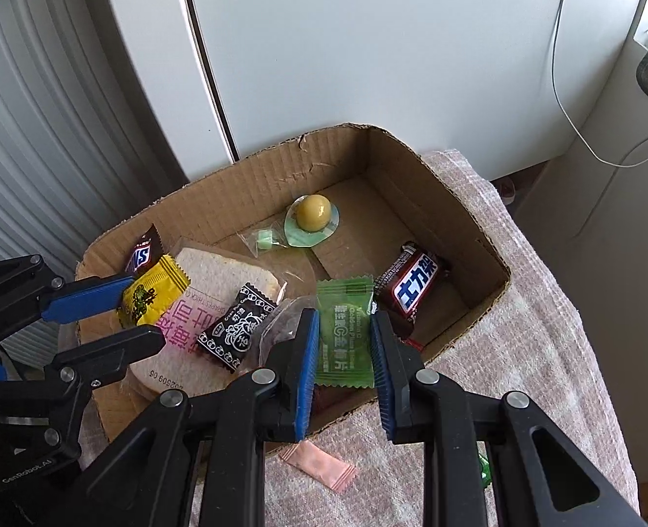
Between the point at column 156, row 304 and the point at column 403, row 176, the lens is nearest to the point at column 156, row 304.
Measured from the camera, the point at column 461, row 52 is 194 mm away.
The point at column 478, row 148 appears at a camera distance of 334 mm.
